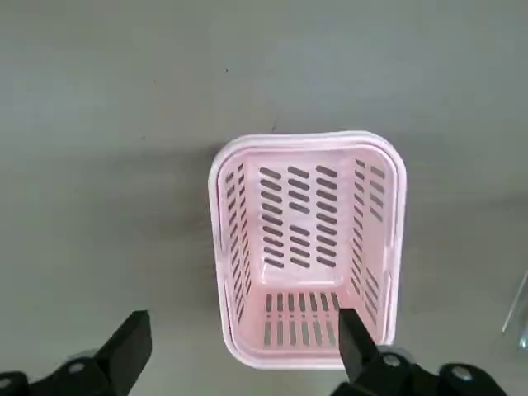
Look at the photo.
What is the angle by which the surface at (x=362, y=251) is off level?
86 degrees.
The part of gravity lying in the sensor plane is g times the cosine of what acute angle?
75 degrees.
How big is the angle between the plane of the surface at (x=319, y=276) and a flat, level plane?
1 degree.
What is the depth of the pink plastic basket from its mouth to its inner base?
15.0 centimeters.
